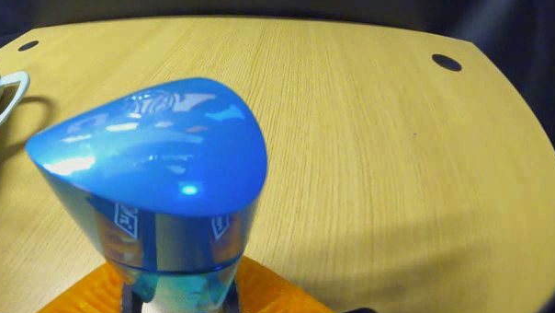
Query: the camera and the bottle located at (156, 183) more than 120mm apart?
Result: No
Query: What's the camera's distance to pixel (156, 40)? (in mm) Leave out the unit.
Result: 446
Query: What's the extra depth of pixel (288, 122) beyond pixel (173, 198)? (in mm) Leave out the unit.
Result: 248
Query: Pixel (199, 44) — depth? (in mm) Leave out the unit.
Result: 431
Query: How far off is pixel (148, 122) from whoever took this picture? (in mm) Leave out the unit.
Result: 58
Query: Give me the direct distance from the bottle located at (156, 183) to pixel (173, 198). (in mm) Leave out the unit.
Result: 4
